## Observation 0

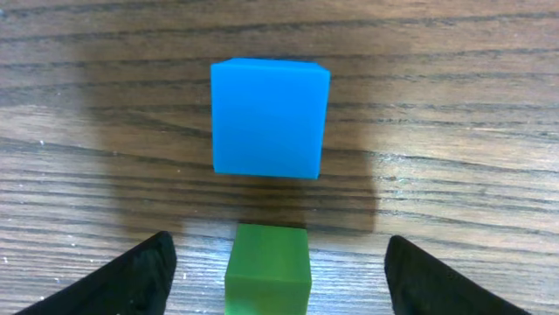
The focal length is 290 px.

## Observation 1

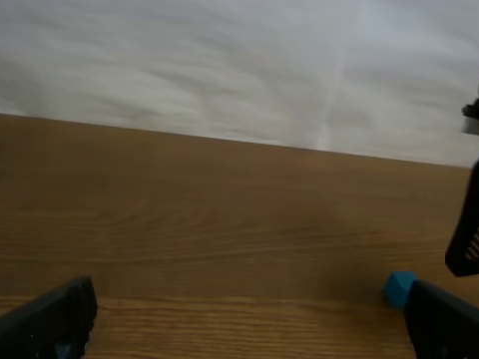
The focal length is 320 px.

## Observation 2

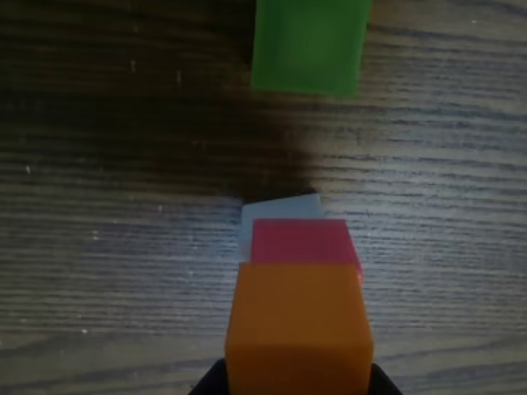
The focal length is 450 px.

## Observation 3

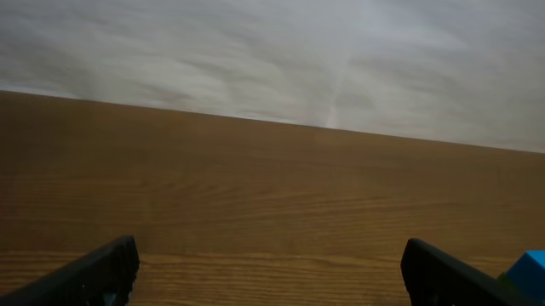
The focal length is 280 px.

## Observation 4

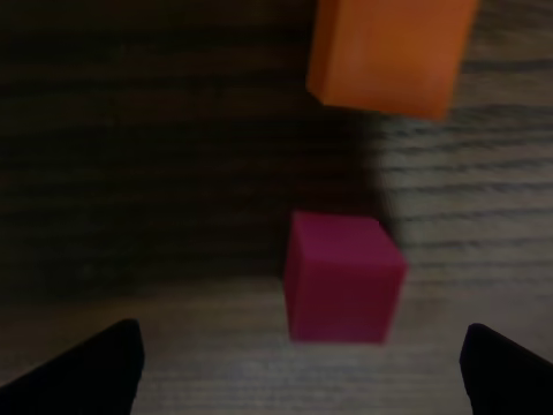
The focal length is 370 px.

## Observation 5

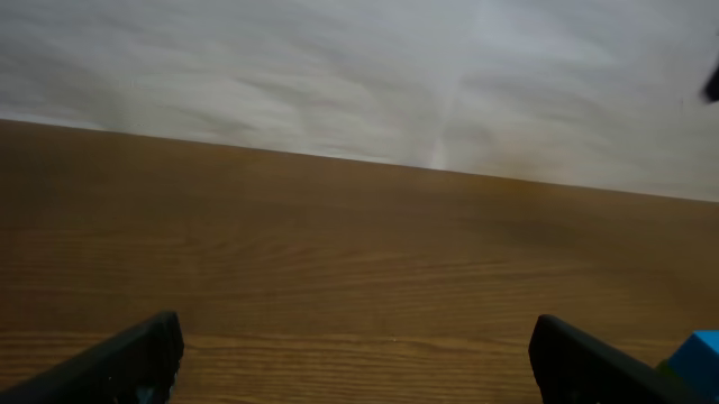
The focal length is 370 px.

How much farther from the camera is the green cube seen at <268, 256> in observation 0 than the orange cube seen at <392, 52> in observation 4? 2.3 cm
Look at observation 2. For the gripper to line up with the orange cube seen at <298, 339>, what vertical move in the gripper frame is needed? 2.0 cm up
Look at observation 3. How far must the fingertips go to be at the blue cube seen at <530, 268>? 25.0 cm
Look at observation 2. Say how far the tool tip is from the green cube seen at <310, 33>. 7.9 cm
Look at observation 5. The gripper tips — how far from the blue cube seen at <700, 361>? 25.0 cm
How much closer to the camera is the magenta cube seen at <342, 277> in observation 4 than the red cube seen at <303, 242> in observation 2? 2.6 cm
